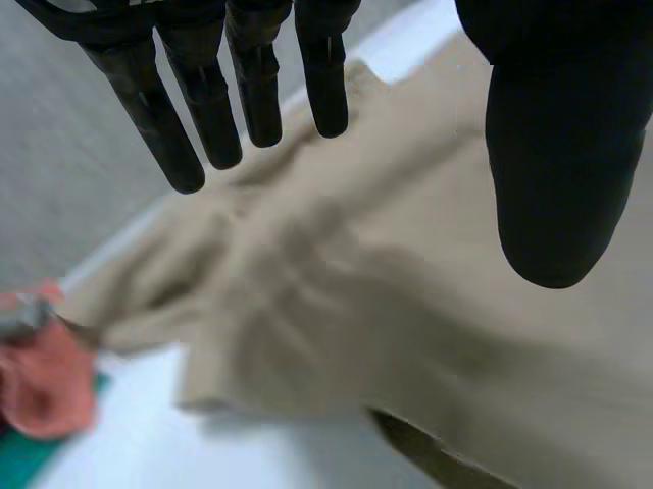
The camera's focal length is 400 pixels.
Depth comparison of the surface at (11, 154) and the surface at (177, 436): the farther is the surface at (11, 154).
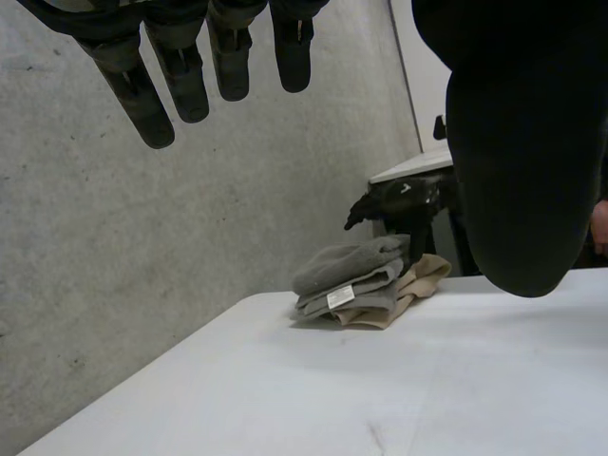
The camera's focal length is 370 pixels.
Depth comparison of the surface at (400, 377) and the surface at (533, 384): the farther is the surface at (400, 377).
